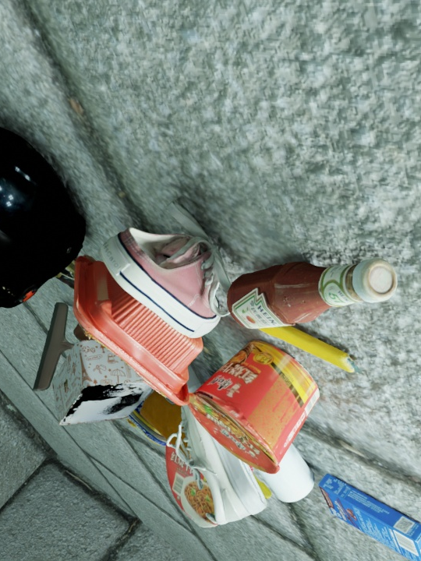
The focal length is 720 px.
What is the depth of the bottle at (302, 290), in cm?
64.4
